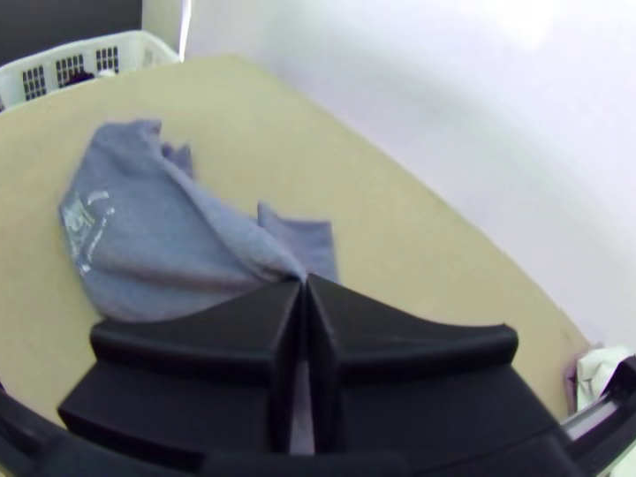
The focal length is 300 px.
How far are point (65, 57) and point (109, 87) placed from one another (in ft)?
1.54

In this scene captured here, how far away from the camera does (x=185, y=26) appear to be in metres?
0.82

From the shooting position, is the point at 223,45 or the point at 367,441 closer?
the point at 367,441

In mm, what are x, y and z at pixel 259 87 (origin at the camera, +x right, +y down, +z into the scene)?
(-115, -295, 533)

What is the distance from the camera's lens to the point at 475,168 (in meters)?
0.46

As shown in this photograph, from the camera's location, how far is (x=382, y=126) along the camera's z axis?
54.9 cm

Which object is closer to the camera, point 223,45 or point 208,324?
point 208,324

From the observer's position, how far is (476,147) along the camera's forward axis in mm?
438

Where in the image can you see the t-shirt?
(156, 234)

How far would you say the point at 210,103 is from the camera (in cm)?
45.5

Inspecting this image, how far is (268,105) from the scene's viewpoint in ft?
1.62

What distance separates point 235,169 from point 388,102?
327mm

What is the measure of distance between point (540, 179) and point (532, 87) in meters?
0.14

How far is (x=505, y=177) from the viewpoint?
0.42m

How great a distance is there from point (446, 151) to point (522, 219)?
0.18m

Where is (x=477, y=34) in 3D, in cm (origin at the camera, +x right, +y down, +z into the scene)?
(25.3, -30.3, 34.1)

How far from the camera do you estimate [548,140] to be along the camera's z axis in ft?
1.13

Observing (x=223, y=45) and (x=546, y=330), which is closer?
(x=546, y=330)
